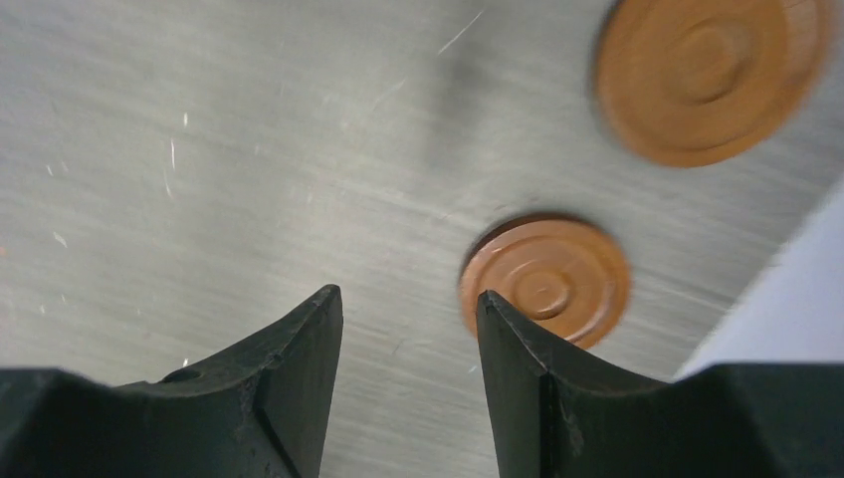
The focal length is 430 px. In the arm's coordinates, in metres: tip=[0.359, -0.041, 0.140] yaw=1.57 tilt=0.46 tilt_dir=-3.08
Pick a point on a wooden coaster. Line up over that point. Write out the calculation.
Wooden coaster: pixel (708, 70)
Spot straight below the gripper: (417, 191)
Gap right in the image ≈ 0.150 m
Gap up in the image ≈ 0.070 m
Image right, in the arm's axes = (cos(yaw), sin(yaw)) = (cos(1.57), sin(1.57)) = (0.001, 1.000)
Image up, in the arm's axes = (-sin(yaw), cos(yaw)) = (-1.000, 0.001)
Move = gap right × image right + gap up × image up = 0.150 × (0.001, 1.000) + 0.070 × (-1.000, 0.001) = (-0.070, 0.150) m
New position = tip + move = (0.359, -0.041) + (-0.070, 0.150) = (0.289, 0.109) m
Length of the move = √((-0.070)² + 0.150²) = 0.166 m
Already lined up (within 0.02 m)? 0.166 ≥ 0.02, so no
